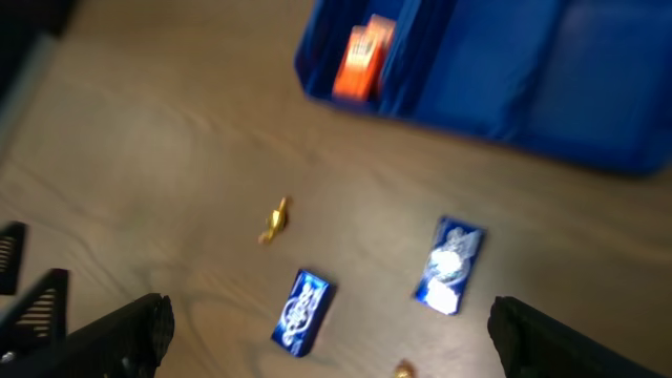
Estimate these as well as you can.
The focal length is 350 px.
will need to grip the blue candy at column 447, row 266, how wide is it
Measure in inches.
1.4 inches
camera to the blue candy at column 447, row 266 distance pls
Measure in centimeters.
28.4 centimeters
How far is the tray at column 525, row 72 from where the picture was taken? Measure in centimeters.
31.0 centimeters
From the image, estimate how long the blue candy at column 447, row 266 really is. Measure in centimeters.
7.6 centimeters
